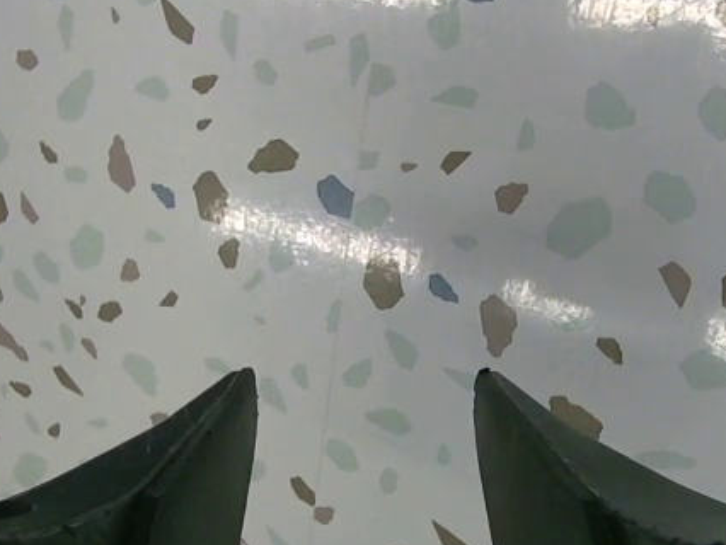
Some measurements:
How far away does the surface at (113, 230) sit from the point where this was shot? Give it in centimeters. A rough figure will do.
27 cm.

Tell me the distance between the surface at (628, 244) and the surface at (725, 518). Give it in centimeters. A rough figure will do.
14 cm.

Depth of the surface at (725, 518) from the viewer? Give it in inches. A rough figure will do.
3 in.

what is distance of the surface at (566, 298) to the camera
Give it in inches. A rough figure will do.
8 in.

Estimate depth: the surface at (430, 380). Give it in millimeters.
232 mm.

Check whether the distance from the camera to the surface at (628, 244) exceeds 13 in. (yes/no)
No.

